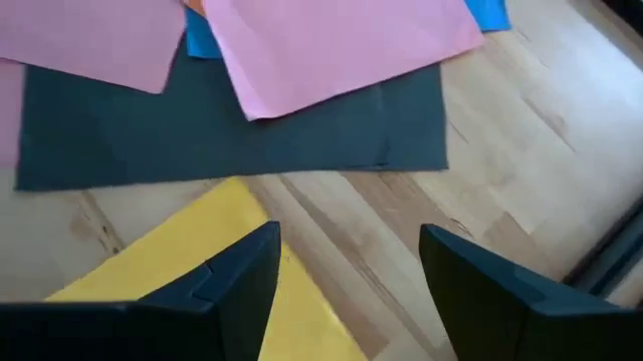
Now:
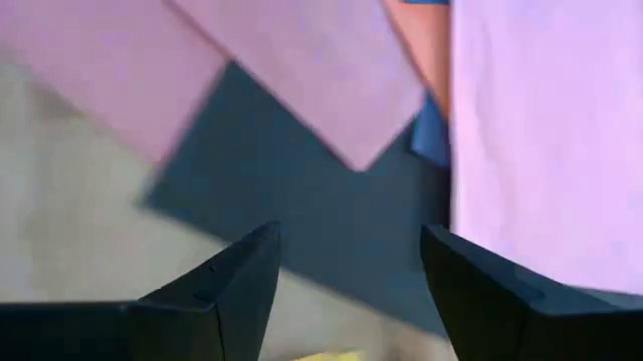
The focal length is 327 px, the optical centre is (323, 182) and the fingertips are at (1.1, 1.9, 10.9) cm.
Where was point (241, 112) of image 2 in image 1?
[54, 95]
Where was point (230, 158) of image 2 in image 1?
[63, 131]
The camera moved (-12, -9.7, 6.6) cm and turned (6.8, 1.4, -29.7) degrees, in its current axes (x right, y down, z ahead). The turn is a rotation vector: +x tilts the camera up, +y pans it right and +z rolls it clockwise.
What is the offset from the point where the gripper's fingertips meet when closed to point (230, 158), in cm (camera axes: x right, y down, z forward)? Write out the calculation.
Same point in image 1: (63, 131)
Lens distortion: small
With the camera's turn undone = (63, 131) rotated by (-6.8, -1.4, 29.7) degrees = (108, 46)
Shift in x = 108 − 230 = -122 px
Pixels from centre = 108 − 323 = -215 px
Depth = (focal length × move right − pixels from centre × move ahead) / shift = (327 × (-12) − (-215) × 6.6) / (-122) = (-3924 − (-1419)) / (-122) = -2505 / (-122) = 20.5 cm
Right of the camera = (x − centre x) × depth / focal length = (230 − 323) × 20.5 / 327 = -5.8 cm
Down from the camera = (y − centre y) × depth / focal length = (158 − 182) × 20.5 / 327 = -1.5 cm
Offset = (right, down, depth) − fingertips = (-5.8, -1.5, 20.5) − (1.1, 1.9, 10.9) = (-6.9, -3.4, 9.6) cm
Between the fingers? no
